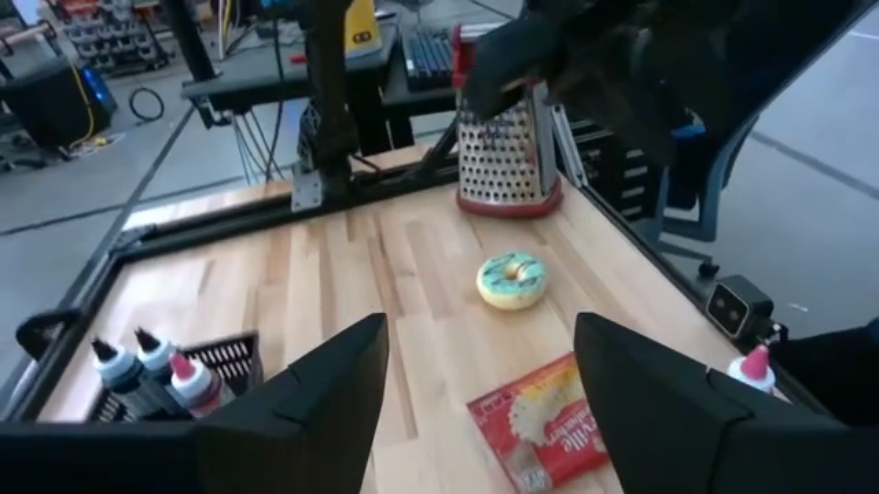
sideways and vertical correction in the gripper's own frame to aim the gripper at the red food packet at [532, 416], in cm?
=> 6.6cm right, 21.2cm down.
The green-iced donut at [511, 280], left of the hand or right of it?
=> Right.
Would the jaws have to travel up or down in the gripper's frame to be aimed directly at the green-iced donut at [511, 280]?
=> Down.
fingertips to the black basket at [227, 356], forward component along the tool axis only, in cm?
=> Approximately 30.7cm.
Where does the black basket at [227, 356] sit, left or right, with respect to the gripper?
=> Left.
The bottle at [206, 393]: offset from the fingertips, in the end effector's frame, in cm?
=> 21.4cm left, 18.8cm down, 21.8cm forward.
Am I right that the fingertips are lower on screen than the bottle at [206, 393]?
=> No.
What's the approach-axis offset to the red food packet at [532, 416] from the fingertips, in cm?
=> Approximately 21.8cm.
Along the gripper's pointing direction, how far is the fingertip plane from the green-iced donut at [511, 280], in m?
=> Approximately 0.375m.
